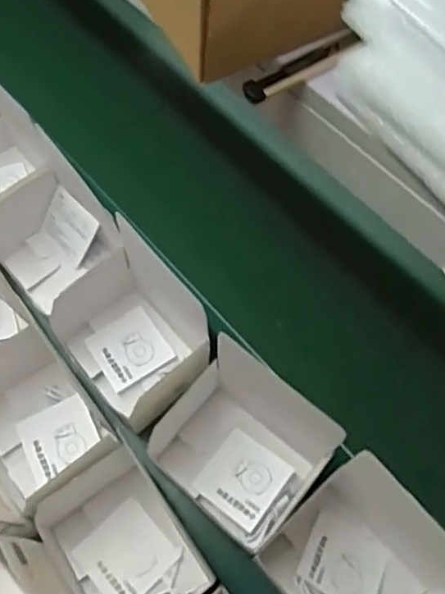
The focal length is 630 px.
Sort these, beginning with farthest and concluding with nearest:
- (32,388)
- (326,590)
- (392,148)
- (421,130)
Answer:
1. (32,388)
2. (326,590)
3. (392,148)
4. (421,130)

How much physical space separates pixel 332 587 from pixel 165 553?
170 millimetres

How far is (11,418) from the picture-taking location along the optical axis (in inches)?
28.62

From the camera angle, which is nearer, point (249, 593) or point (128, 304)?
point (249, 593)

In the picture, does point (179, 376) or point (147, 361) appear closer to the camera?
point (179, 376)

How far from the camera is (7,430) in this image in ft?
2.365

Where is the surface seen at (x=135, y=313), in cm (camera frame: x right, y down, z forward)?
(-10.6, 1.9, 76.6)

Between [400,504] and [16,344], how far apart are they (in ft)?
1.440

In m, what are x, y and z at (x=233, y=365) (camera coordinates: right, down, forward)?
(0.011, 0.070, 0.669)

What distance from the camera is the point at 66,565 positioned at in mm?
663

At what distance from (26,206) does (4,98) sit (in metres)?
0.150

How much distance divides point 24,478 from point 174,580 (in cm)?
19.5

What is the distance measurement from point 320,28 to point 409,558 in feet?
1.825

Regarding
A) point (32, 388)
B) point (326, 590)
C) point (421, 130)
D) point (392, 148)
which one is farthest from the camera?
point (32, 388)

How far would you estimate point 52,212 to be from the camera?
79.7 centimetres

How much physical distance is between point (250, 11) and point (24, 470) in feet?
1.859

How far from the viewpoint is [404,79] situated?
11.81 inches

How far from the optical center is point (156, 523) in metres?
0.684

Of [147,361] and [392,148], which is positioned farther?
[147,361]

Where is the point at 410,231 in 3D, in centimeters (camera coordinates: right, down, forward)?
(11.7, -4.1, 39.3)

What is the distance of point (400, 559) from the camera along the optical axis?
0.689m

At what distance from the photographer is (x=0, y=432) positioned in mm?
723

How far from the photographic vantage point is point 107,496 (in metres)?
0.688
